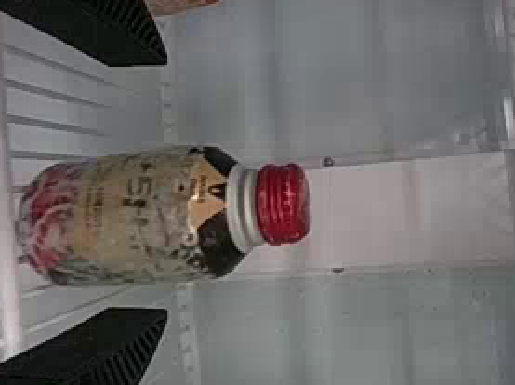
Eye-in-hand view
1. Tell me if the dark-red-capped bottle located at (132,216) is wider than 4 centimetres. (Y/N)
Y
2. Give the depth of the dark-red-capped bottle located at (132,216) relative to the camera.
17.2 centimetres
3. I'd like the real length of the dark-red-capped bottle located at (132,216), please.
13.3 centimetres
